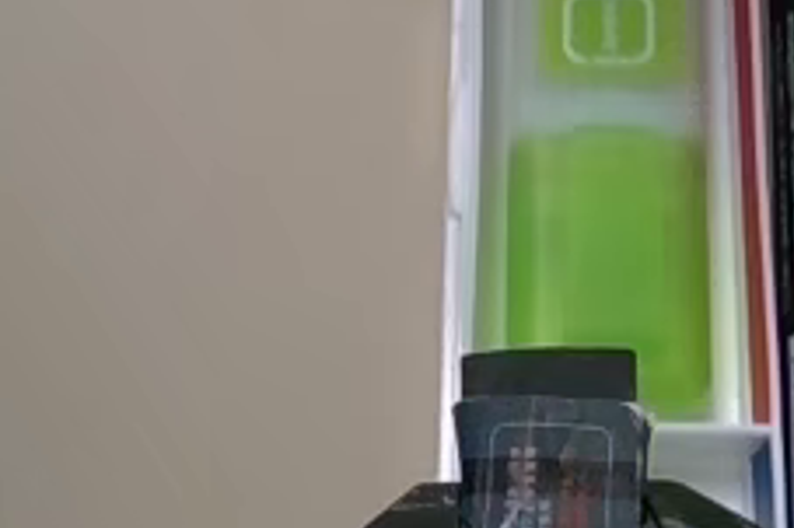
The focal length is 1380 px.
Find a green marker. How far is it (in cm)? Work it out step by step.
Pixel: (596, 218)
Edge pixels: (505, 43), (697, 43)
Size in pixels = 697 − 505 = 192 px
Physical size ≈ 2.5 cm
Distance = focal length × physical size ÷ size in pixels = 1380 × 2.5 ÷ 192 = 18.0 cm
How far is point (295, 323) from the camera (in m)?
0.180
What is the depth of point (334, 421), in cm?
17.7
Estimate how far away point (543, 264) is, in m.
0.168
